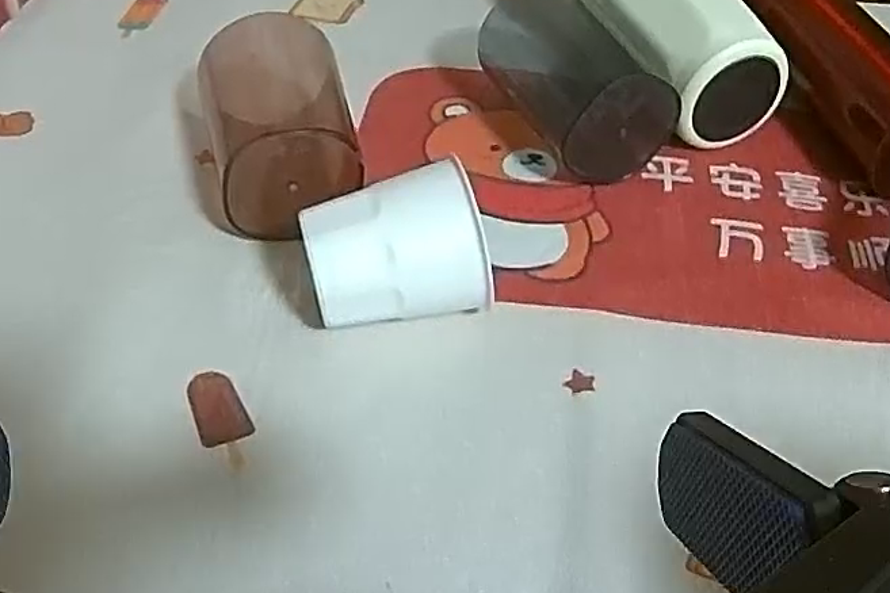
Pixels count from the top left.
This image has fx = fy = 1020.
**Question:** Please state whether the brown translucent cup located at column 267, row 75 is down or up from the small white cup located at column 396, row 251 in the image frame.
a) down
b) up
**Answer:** b)

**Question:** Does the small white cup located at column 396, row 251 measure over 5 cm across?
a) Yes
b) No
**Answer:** a)

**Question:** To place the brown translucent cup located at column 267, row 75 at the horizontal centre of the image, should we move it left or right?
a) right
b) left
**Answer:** a)

